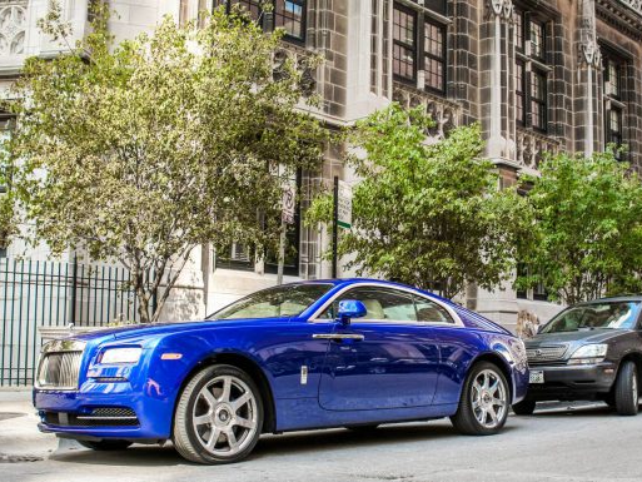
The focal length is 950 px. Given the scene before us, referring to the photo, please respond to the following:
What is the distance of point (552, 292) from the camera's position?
20.4 m

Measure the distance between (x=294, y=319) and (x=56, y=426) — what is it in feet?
7.09

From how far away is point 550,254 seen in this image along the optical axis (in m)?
20.0

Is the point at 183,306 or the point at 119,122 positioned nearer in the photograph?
the point at 119,122

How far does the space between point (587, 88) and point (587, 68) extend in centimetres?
62

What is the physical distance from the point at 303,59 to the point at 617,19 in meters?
16.0

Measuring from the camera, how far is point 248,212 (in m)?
12.5

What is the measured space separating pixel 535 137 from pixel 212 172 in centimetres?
1642

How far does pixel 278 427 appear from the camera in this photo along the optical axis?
803cm

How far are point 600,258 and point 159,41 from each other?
1116 cm

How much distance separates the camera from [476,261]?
1554 cm

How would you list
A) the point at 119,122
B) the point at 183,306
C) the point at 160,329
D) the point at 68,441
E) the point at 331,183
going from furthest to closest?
the point at 331,183 → the point at 183,306 → the point at 119,122 → the point at 68,441 → the point at 160,329

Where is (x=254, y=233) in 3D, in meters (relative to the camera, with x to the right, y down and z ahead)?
(-0.86, -0.10, 12.38)

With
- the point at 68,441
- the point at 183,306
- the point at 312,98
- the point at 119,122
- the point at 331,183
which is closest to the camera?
the point at 68,441

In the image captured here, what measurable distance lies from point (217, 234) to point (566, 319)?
5.31 meters

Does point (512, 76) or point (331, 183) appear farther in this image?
point (512, 76)

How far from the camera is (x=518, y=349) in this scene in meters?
10.4

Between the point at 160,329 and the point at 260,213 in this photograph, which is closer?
the point at 160,329

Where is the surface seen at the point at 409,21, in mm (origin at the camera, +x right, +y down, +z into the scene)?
(2182, -5379, 23364)

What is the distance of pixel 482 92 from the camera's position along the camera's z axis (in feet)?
79.9

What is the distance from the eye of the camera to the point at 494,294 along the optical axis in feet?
76.9

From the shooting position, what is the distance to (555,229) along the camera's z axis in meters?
19.8

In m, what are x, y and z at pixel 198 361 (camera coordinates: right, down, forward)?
(-0.97, 0.95, 7.58)
